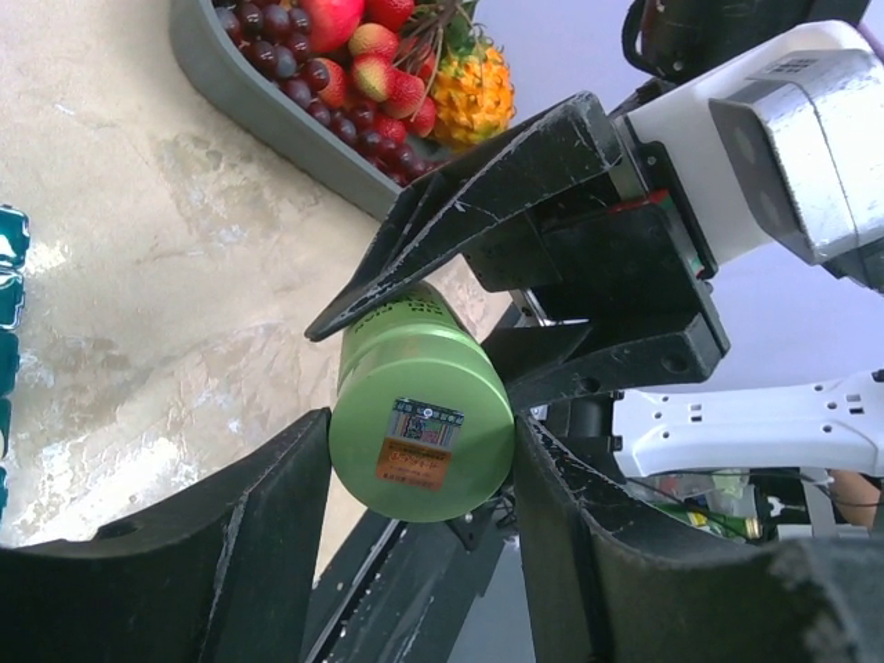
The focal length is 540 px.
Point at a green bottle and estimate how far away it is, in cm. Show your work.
Position in the image: (421, 431)
Edges: (333, 464), (492, 368)
Size in pixels = sqrt((492 - 333)^2 + (464 - 368)^2) = 186 px
Real size: about 4.8 cm
Depth = focal length * real size / size in pixels = 540 * 4.8 / 186 = 13.9 cm
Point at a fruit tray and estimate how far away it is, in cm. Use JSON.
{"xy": [213, 62], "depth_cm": 32.8}
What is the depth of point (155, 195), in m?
0.324
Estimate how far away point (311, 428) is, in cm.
12.6
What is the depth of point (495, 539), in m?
0.542
